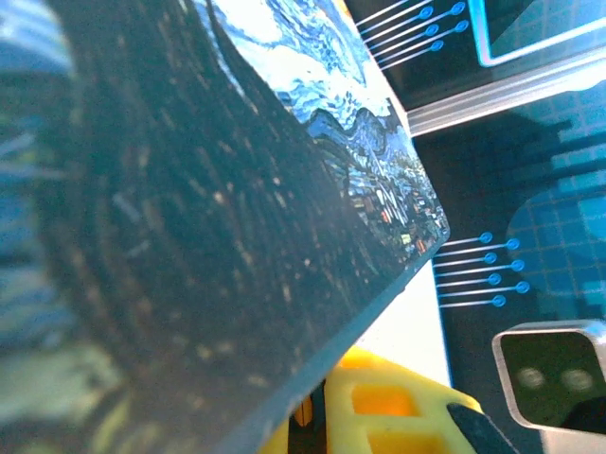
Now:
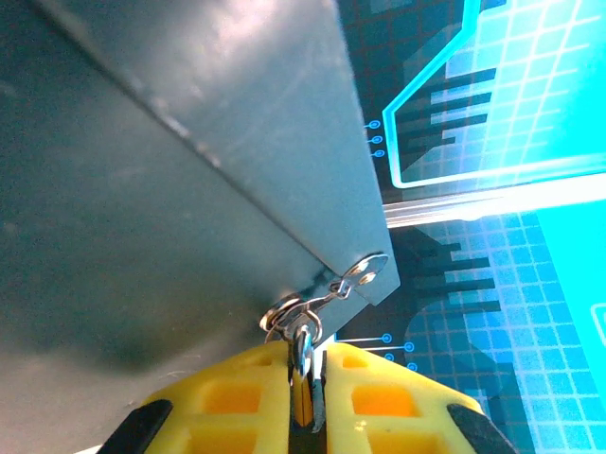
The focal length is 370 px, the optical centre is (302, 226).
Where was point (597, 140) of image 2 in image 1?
out of view
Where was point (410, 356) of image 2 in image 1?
[515, 253]
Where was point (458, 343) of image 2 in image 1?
[573, 234]
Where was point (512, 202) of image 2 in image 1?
out of view
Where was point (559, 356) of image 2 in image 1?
out of view
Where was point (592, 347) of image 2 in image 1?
out of view
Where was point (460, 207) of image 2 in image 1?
[569, 75]
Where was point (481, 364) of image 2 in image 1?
[603, 254]
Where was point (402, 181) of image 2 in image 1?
[492, 56]
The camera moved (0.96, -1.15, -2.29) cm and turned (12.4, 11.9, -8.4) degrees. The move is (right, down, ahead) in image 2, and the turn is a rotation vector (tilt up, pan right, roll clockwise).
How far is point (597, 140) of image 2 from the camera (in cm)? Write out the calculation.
Match in image 1: out of view, so can't triangulate
Estimated depth ≈ 61.7 cm
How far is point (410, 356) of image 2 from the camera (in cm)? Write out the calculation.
Match in image 1: (515, 253)
Lens distortion: small
Without the rotation = (515, 253) rotated by (-12.4, -11.9, 8.4) degrees = (418, 354)
Parallax in x = 418 - 410 = 8 px, too small to triangulate
Estimated depth ≈ 67.5 cm
